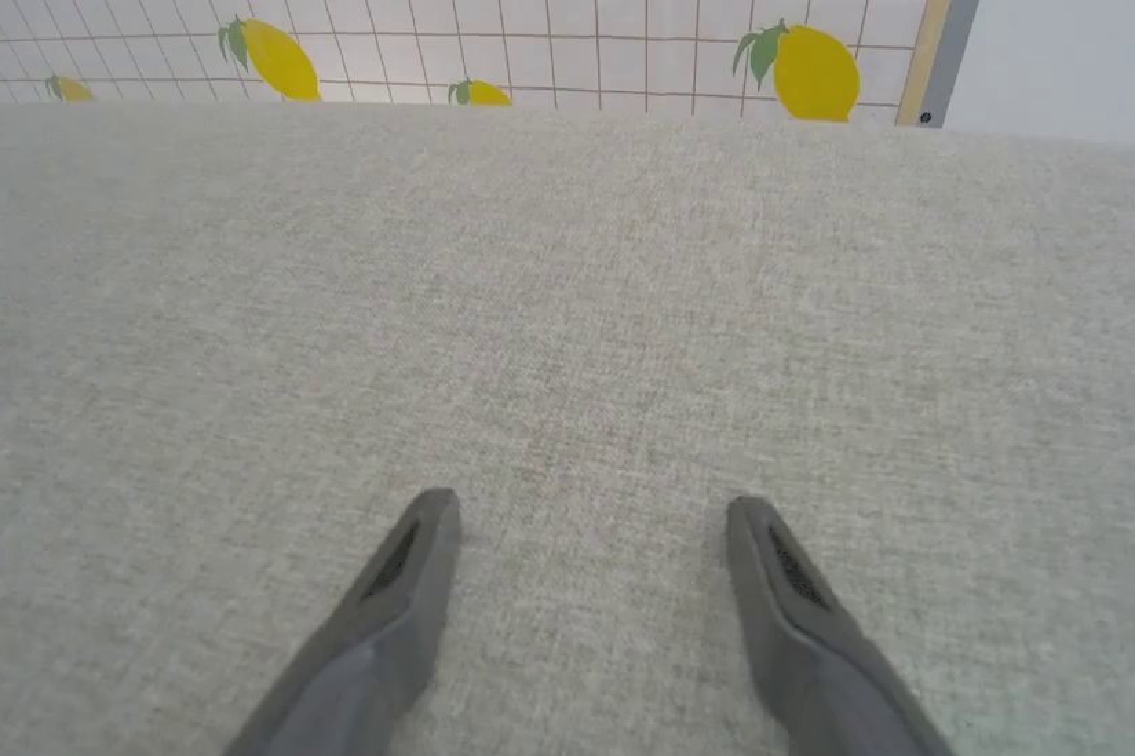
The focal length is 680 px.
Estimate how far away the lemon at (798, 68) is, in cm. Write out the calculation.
Actual size ≈ 12.3 cm
Endpoints: (741, 40), (857, 97)
Size in the image = √((857 - 741)² + (97 - 40)²) = 129 px
Depth = focal length × actual size / size in the image = 680 × 12.3 / 129 = 64.8 cm
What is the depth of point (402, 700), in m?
0.08
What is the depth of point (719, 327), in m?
0.14
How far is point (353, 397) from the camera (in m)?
0.13
